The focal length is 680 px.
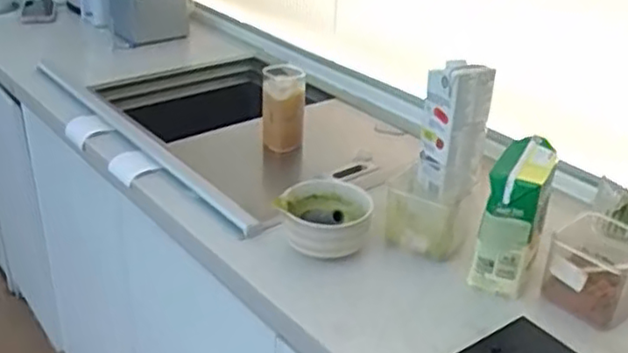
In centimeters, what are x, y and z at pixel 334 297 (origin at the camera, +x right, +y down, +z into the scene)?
(2.6, 15.4, 87.2)

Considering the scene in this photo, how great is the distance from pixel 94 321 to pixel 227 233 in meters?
0.885

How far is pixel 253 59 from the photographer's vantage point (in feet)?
5.063

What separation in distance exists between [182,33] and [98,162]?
0.578 m

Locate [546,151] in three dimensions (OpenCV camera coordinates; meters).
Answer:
(0.288, -0.031, 0.843)

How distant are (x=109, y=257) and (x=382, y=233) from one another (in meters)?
0.870

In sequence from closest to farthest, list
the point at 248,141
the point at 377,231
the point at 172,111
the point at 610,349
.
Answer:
the point at 610,349 → the point at 377,231 → the point at 248,141 → the point at 172,111

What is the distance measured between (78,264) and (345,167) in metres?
0.839

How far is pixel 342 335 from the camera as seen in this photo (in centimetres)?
78.2

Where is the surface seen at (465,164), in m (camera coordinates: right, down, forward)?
(0.226, -0.018, 1.020)

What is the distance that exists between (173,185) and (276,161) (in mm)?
201

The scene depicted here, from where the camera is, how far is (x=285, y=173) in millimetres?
1202

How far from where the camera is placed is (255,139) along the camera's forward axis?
120.3 centimetres

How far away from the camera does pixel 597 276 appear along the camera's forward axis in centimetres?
79.7

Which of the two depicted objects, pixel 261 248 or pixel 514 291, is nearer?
pixel 514 291

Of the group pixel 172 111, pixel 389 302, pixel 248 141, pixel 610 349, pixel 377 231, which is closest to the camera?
pixel 610 349

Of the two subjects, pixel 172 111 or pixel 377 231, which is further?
pixel 172 111

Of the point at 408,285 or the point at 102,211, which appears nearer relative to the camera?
the point at 408,285

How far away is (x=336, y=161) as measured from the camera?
118.7 centimetres

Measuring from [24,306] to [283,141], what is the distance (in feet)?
4.543

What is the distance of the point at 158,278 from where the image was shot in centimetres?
153.0

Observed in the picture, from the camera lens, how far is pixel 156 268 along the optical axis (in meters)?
1.517

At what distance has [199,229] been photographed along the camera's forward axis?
985 mm
